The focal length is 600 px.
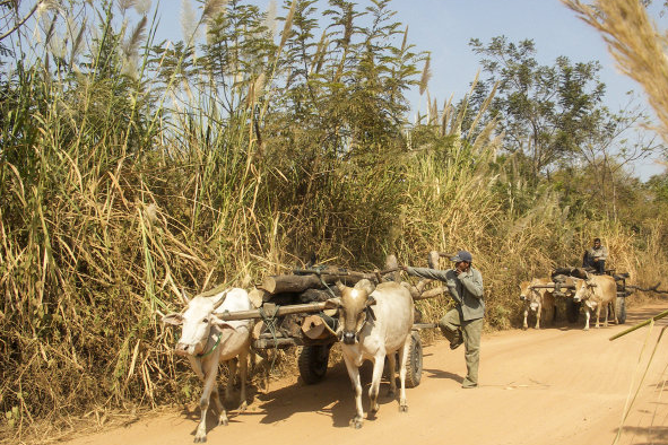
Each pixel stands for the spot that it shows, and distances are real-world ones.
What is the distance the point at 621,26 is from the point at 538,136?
66.0 ft

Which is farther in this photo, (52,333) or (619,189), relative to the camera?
(619,189)

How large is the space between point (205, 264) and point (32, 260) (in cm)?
185

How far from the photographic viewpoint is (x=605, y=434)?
5.25m

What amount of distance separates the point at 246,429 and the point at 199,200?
114 inches

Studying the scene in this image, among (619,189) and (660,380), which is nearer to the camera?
(660,380)

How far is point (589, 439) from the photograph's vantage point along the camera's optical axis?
204 inches

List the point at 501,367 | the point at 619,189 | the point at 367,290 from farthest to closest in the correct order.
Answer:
the point at 619,189 > the point at 501,367 > the point at 367,290

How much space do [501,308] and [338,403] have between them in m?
6.38

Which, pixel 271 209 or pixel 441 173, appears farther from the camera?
pixel 441 173

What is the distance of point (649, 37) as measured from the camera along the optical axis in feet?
6.22

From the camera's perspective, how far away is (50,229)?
21.5 ft

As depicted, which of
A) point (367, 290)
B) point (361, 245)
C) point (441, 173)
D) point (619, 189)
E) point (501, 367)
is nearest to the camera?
point (367, 290)

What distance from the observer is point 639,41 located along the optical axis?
74.6 inches

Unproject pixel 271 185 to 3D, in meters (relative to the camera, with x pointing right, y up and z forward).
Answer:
(-0.91, 0.54, 8.71)

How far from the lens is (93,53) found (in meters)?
7.51

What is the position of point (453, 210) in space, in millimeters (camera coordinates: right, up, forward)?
(2336, 232, 11580)

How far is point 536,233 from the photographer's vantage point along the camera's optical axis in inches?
551

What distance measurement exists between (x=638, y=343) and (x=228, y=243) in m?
6.89

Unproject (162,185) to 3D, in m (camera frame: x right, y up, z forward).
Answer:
(-2.21, 0.47, 7.69)

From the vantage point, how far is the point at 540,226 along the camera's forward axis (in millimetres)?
14182

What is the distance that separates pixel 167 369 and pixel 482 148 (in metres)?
10.2

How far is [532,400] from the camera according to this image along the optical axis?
6.64m
